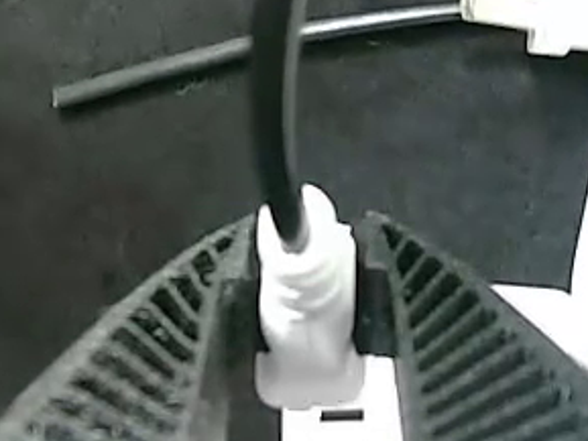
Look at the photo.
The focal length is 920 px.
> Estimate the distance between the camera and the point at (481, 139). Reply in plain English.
18.0 cm.
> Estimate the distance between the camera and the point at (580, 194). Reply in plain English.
17.3 cm.
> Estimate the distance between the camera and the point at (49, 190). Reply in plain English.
19.0 cm.
